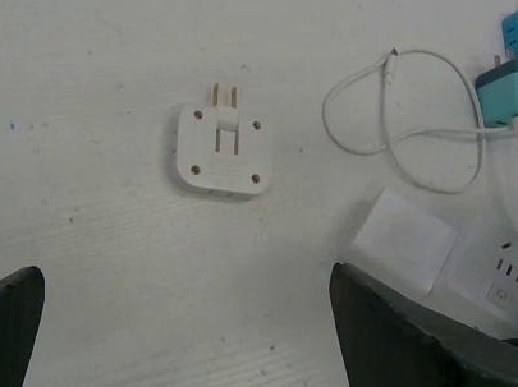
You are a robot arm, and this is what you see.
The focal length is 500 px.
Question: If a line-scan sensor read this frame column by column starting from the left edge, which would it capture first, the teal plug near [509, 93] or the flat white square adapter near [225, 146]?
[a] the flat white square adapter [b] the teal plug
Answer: a

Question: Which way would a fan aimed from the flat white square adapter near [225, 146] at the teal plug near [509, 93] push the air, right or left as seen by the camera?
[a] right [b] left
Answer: a

